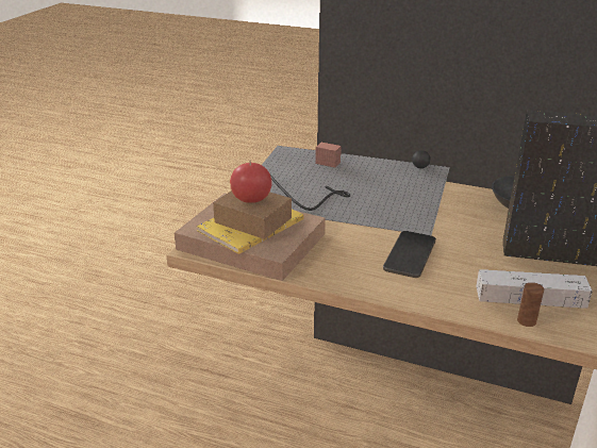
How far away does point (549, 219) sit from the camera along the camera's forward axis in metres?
1.224

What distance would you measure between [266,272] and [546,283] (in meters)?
0.479

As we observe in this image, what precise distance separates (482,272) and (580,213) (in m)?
0.213

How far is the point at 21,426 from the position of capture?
2058mm

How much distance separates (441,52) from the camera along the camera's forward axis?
5.821 ft

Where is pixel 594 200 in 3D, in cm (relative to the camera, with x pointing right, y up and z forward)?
(51.6, 4.1, 118.9)

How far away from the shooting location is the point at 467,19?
1.711 meters

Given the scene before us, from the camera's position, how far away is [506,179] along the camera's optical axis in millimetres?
1481

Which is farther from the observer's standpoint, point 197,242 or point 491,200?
point 491,200

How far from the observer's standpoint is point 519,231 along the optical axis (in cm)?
124.8

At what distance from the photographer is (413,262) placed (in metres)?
1.247

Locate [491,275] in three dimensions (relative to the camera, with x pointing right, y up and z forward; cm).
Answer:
(32.9, -8.7, 116.2)

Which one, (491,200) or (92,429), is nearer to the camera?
(491,200)

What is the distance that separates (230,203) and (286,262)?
159 mm

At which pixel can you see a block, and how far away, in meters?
(328,154), 1.597 meters

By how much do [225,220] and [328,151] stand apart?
0.418m

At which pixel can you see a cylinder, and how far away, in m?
(530, 304), 1.079 m

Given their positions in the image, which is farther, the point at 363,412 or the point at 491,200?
the point at 363,412

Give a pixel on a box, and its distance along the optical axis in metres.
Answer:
(253, 214), 1.226 metres

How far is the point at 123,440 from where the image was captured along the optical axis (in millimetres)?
2013
